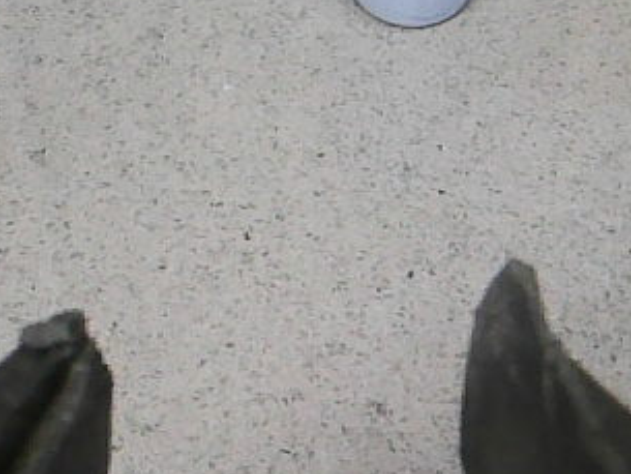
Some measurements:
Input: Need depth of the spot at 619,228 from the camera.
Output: 38.3cm
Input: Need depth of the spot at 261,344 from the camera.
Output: 35.6cm
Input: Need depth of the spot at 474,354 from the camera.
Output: 12.4cm
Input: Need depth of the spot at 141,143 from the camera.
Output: 40.2cm
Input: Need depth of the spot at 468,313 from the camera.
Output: 36.3cm
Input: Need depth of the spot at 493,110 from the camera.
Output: 41.2cm
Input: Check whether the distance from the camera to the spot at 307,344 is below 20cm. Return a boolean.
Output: false
